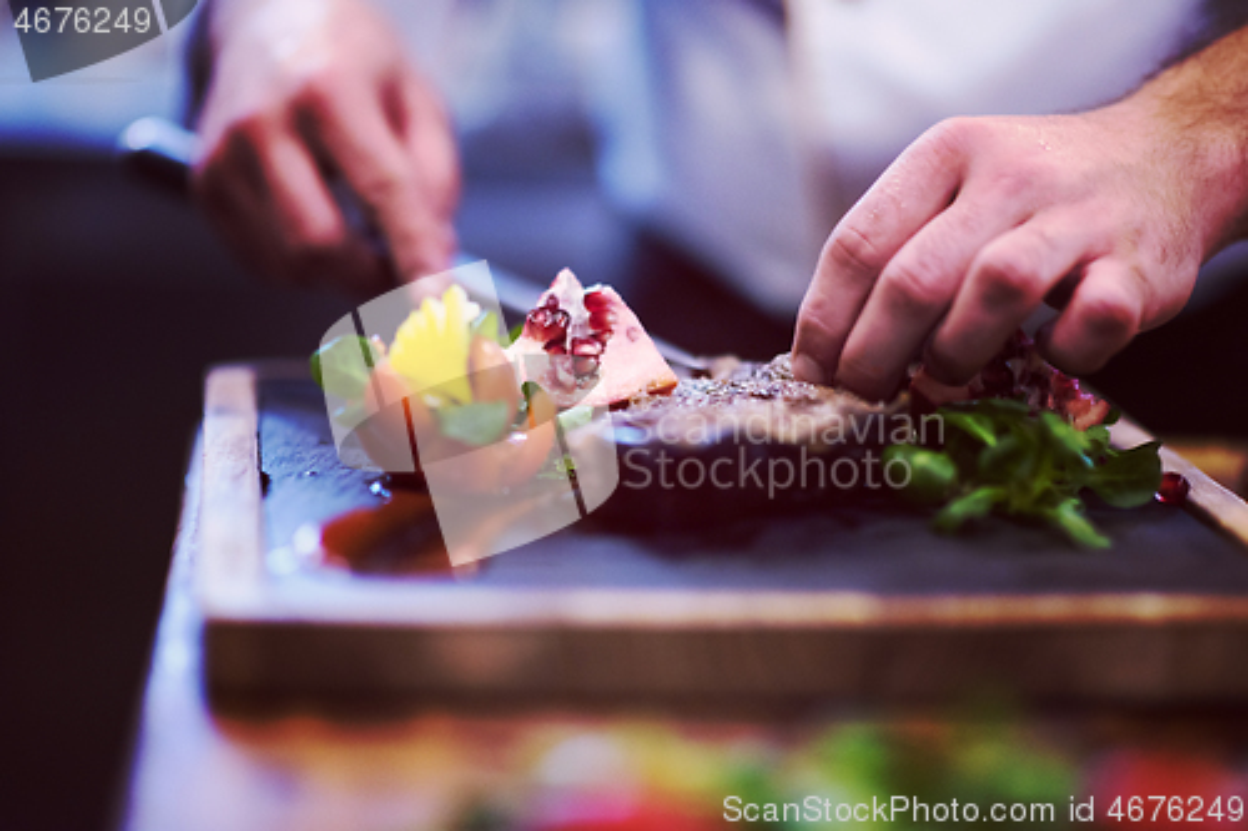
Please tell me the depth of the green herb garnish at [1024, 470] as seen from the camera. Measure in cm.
About 40.7 centimetres from the camera.
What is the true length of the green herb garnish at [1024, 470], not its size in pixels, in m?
About 0.083 metres, I think.
